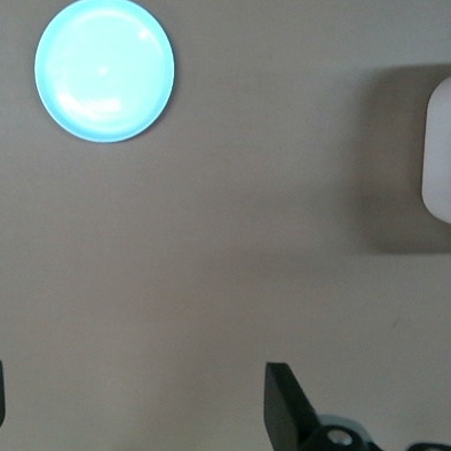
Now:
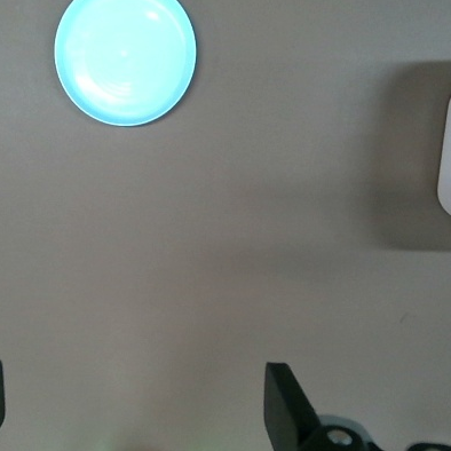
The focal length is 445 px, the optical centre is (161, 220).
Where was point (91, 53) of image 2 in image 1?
[71, 71]
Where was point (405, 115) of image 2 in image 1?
[385, 119]
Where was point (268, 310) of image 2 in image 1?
[259, 320]
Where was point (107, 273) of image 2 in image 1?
[96, 288]
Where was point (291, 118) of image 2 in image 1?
[272, 127]
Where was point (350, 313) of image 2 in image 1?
[342, 319]
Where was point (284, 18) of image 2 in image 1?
[260, 30]
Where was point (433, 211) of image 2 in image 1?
[418, 214]
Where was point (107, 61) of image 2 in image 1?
[87, 79]
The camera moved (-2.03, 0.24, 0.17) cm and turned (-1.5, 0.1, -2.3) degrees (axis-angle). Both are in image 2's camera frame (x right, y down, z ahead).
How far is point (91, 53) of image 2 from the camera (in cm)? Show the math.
Match in image 1: (71, 71)
Lens distortion: small
Without the rotation = (71, 71) rotated by (1.5, -0.1, 2.3) degrees = (76, 54)
Disparity in x = 76 - 91 = -15 px
Pixels from centre = 76 - 161 = -85 px
Depth = (focal length * move right - pixels from centre * move ahead) / disparity = (445 * (-2.03) - (-85) * 0.17) / (-15) = (-903.35 - (-14.45)) / (-15) = -888.9 / (-15) = 59.3 cm
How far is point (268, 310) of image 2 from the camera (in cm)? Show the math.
Match in image 1: (259, 320)
Lens distortion: small
Without the rotation = (259, 320) rotated by (1.5, -0.1, 2.3) degrees = (254, 312)
Disparity in x = 254 - 268 = -14 px
Pixels from centre = 254 - 161 = 93 px
Depth = (focal length * move right - pixels from centre * move ahead) / disparity = (445 * (-2.03) - 93 * 0.17) / (-14) = (-903.35 - 15.81) / (-14) = -919.16 / (-14) = 65.7 cm
